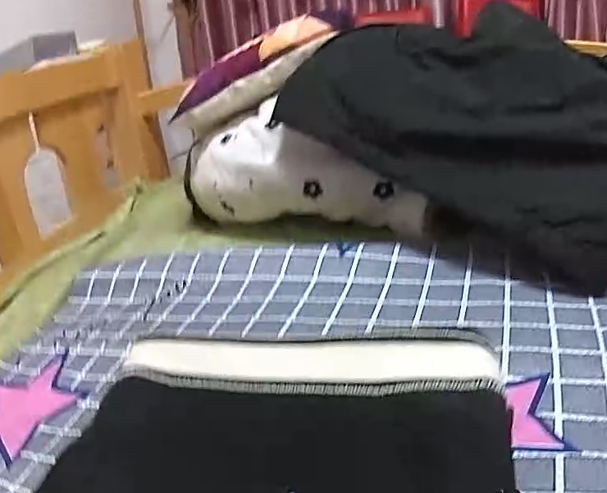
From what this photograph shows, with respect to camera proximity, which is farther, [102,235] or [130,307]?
[102,235]

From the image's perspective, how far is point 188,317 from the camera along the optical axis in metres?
0.564

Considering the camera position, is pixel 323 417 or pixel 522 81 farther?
pixel 522 81

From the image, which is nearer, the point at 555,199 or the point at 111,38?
the point at 555,199

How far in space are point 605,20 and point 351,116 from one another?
7.045 feet

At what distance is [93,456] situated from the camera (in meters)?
0.323

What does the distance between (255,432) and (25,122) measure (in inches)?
33.48

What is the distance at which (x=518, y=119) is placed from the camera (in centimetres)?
50.6

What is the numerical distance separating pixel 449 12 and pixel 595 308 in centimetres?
204.0

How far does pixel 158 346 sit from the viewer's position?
0.393 meters

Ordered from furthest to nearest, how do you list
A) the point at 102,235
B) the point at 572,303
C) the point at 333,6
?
the point at 333,6
the point at 102,235
the point at 572,303

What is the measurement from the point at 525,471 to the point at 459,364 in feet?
0.272

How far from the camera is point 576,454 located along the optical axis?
275mm

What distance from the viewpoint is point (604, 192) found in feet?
1.472

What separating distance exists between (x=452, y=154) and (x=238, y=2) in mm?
2177

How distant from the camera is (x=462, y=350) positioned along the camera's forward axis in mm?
299

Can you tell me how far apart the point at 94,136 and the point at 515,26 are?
35.34 inches

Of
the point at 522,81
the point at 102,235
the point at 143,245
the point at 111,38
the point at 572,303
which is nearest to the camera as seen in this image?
the point at 572,303

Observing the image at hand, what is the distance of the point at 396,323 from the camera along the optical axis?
0.468m

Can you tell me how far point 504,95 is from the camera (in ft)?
1.741

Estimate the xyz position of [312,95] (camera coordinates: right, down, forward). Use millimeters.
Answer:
(6, -193, 628)

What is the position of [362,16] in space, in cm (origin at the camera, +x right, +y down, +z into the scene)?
(22.0, -107.6, 216.8)

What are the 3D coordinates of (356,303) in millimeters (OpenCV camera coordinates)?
(54, 58, 515)
